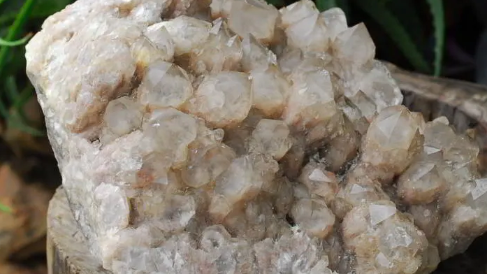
Prompt: Distance from the plant leaf seen at (1,59) to the mineral specimen seen at (249,150)?
Response: 25.7 cm

Prompt: Can you estimate how far the surface at (95,174) is from the surface at (367,183)?
Response: 10.6 cm

Prompt: What is the depth value of the surface at (251,44)?
Response: 46.6 cm

Prompt: Of the mineral specimen seen at (249,150) and the plant leaf seen at (1,59), which sits deeper in the scene?
Response: the plant leaf

